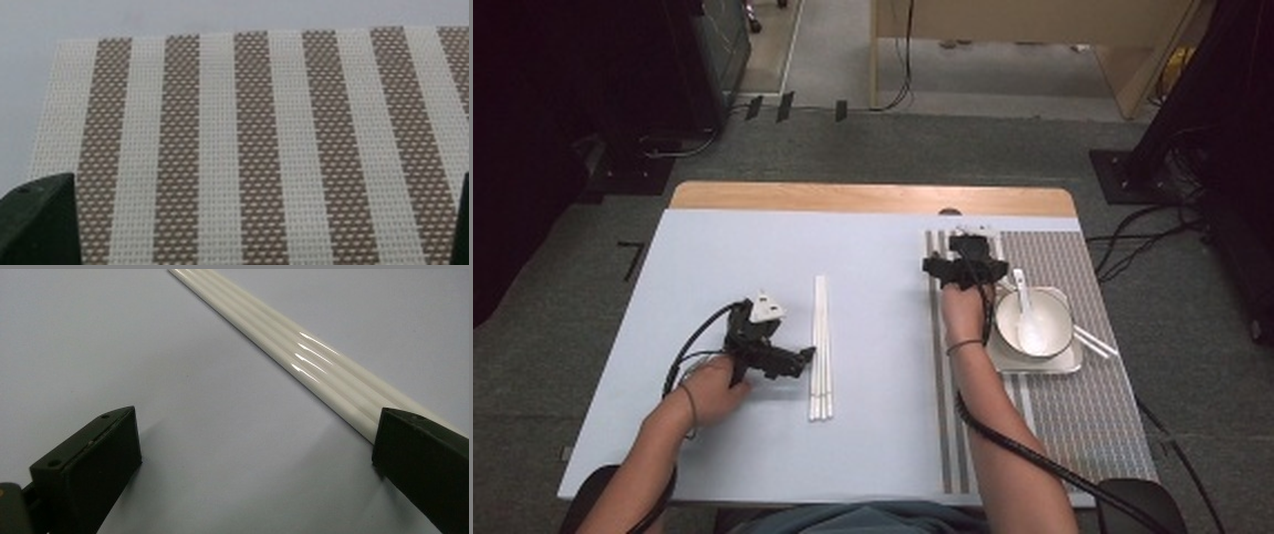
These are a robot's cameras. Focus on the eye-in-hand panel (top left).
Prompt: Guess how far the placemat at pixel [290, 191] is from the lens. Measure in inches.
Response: About 5.0 in.

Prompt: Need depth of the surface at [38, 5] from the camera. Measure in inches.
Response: Somewhere near 6.8 in.

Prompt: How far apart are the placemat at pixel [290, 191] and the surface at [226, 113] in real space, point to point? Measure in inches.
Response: They're about 1.3 in apart.

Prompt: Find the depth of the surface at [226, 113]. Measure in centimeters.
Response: Maybe 14.4 cm.

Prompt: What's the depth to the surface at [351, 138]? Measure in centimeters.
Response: Depth: 13.8 cm.

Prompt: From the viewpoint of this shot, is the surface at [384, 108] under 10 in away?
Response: yes

